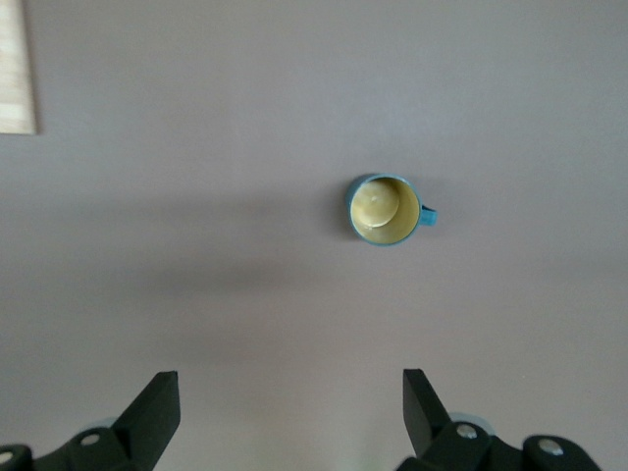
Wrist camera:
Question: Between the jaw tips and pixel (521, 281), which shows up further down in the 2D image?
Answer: In the 2D image, the jaw tips appear further down.

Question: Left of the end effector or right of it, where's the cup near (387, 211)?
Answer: I'd say right.

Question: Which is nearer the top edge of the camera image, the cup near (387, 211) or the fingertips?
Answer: The cup near (387, 211) is closer to the top edge than the fingertips.

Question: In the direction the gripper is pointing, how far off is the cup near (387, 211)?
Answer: It's 36.3 cm.

